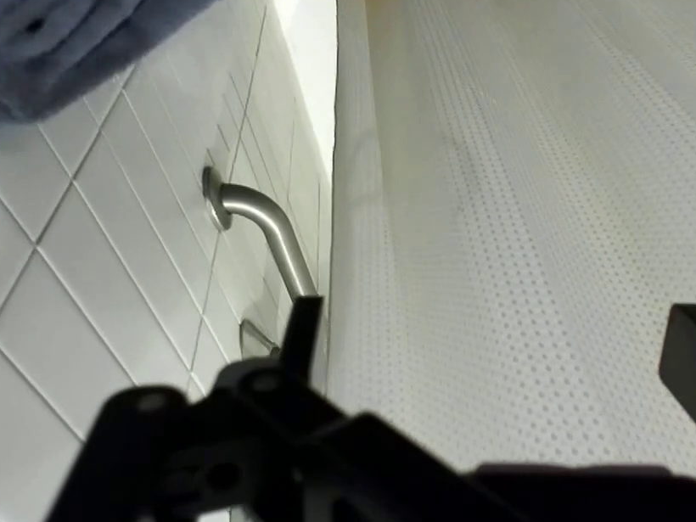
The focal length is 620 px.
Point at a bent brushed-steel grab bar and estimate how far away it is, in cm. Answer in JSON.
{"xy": [232, 199], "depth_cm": 77.2}
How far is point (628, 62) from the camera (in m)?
0.649
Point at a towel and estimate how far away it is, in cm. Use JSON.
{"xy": [51, 14], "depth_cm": 29.5}
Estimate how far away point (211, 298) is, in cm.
69.4
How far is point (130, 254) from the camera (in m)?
0.521
